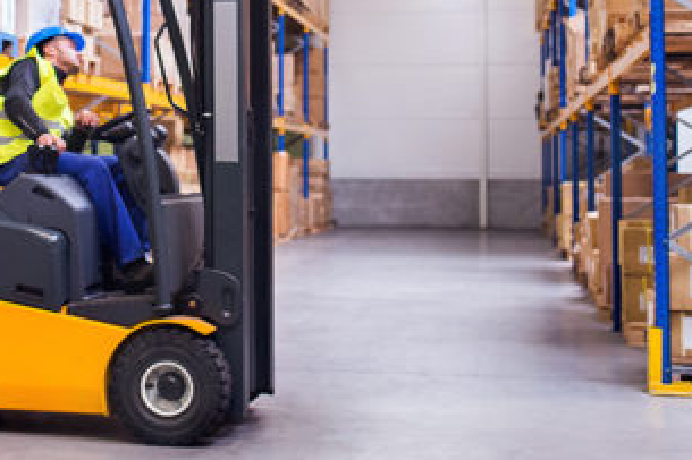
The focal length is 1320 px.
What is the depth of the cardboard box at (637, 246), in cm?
793.0
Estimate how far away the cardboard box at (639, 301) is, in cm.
819.5
